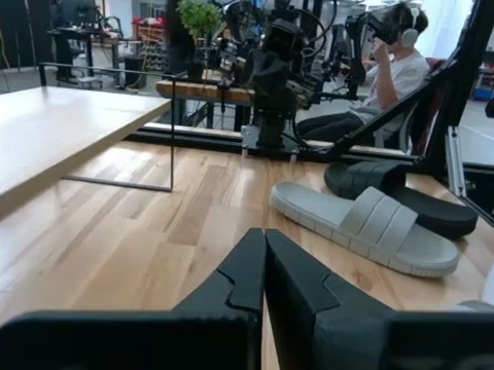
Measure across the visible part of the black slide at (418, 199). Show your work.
Actual size ~ 24.9 cm
Edges: (329, 165), (475, 221)
Size in pixels = sqrt((475 - 329)**2 + (221 - 165)**2) = 156 px
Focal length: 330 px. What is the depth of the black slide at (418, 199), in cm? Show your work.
Depth = focal length * actual size / size in pixels = 330 * 24.9 / 156 = 52.7 cm
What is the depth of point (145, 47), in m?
4.82
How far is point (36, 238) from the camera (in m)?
0.40
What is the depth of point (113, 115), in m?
0.38
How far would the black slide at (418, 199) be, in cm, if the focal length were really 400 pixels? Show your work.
Depth = focal length * actual size / size in pixels = 400 * 24.9 / 156 = 63.8 cm
